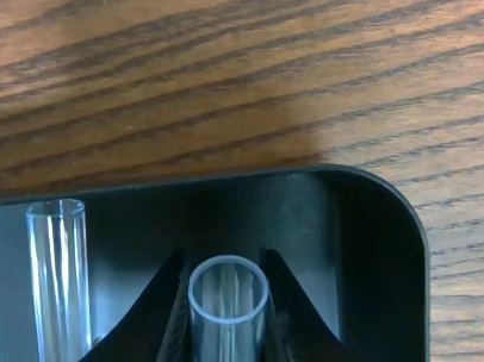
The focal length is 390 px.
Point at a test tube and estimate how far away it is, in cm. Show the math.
Location: (54, 217)
Edge pixels: (32, 282), (87, 279)
Size in pixels = √((87 - 32)² + (282 - 279)²) = 55 px
Real size ≈ 1.9 cm
Depth = focal length × real size / size in pixels = 390 × 1.9 / 55 = 13.5 cm
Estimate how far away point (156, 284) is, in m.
0.081
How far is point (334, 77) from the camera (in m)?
0.125
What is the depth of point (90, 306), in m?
0.135
